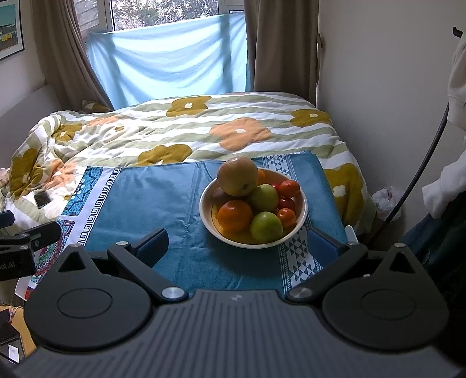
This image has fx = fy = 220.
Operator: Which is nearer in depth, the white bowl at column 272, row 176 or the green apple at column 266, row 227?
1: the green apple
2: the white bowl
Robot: 1: the green apple
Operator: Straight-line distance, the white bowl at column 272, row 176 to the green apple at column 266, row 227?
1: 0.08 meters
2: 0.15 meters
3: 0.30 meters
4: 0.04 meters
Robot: 2: 0.15 meters
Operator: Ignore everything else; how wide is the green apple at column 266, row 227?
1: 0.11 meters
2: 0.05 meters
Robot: 2: 0.05 meters
